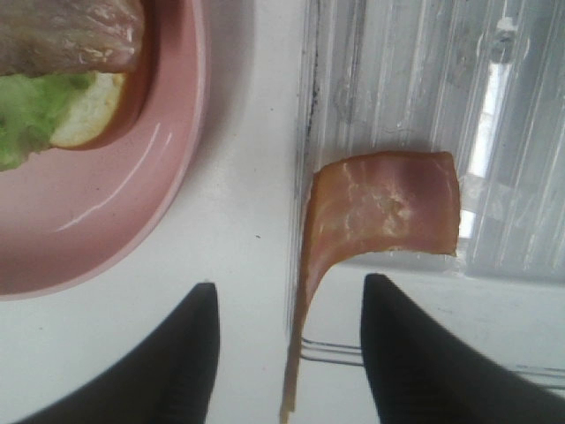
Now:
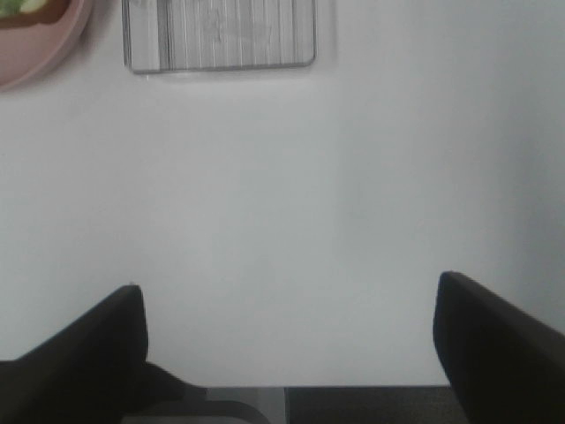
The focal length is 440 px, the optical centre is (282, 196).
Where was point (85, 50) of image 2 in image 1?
[190, 208]
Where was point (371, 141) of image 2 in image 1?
out of view
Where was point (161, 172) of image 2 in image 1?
[307, 399]
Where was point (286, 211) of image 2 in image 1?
out of view
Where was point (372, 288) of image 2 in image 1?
out of view
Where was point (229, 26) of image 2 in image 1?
[477, 203]
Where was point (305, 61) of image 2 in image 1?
out of view
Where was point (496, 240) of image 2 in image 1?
out of view
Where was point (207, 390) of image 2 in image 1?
out of view
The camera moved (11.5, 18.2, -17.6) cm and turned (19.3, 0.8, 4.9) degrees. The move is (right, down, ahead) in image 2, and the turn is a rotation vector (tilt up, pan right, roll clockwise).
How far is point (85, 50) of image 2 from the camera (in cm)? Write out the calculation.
In image 1: (190, 208)
Lens distortion: small
Without the rotation = (190, 208) rotated by (-19.3, -0.8, -4.9) degrees = (185, 373)
Parallax in y = 373 - 50 = 323 px
Pixels from centre = 373 - 196 = 177 px
Depth = (focal length · move down - pixels from centre · move ahead) / parallax = (440 · 18.2 - 177 · (-17.6)) / 323 = (8008 - (-3115.2)) / 323 = 11123.2 / 323 = 34.4 cm
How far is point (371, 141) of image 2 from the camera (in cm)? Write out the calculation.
In image 1: out of view, so can't triangulate
Depth by eye ≈ 33.3 cm
